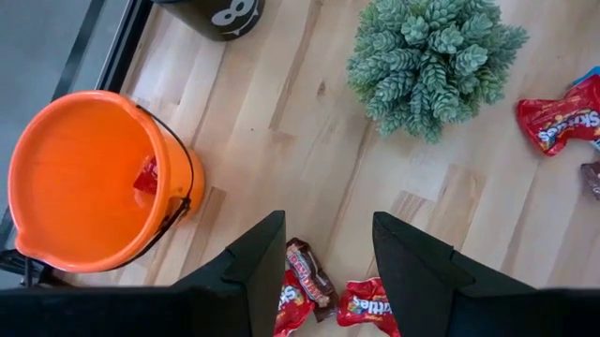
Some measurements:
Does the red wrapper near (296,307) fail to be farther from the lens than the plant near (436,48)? no
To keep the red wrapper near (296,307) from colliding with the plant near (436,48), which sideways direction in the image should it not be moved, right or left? right
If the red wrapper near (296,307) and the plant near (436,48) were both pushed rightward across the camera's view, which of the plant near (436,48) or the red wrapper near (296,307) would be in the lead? the plant
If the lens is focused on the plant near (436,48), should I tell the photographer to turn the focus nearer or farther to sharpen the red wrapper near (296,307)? farther
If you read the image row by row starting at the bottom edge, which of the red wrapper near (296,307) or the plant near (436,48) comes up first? the red wrapper
